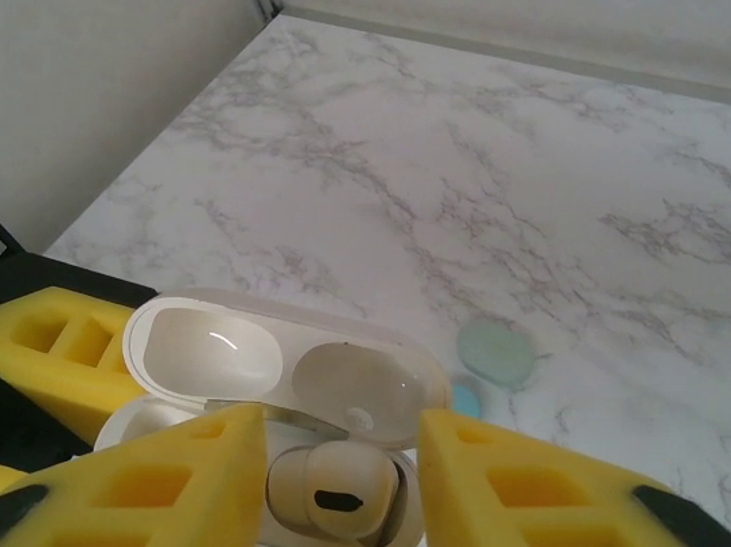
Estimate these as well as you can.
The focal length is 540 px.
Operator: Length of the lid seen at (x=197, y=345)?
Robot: 60 mm.
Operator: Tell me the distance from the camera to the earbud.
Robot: I'd estimate 88 mm.
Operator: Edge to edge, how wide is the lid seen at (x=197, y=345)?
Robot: It measures about 18 mm.
